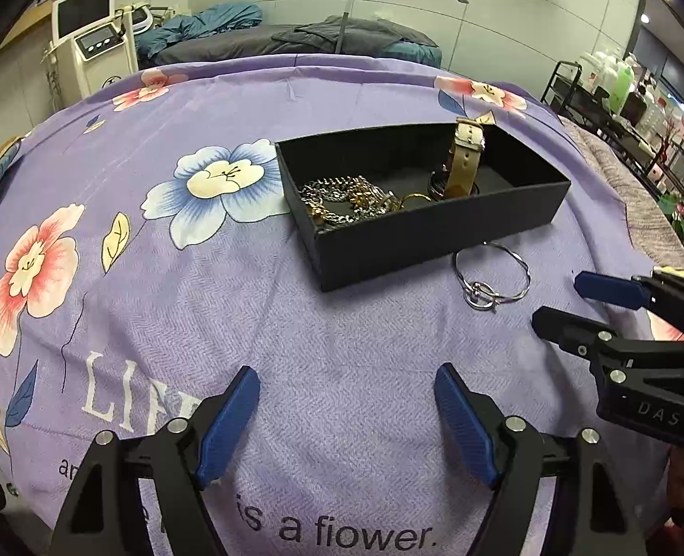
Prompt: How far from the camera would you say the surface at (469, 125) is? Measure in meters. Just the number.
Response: 0.153

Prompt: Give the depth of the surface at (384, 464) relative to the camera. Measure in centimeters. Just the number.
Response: 9.4

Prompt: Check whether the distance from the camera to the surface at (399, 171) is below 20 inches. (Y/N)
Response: Y

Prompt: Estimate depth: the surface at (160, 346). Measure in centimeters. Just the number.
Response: 11.6

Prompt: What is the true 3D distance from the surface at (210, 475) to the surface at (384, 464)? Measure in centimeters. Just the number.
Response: 6.7

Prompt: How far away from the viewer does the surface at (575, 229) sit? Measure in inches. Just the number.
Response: 6.9

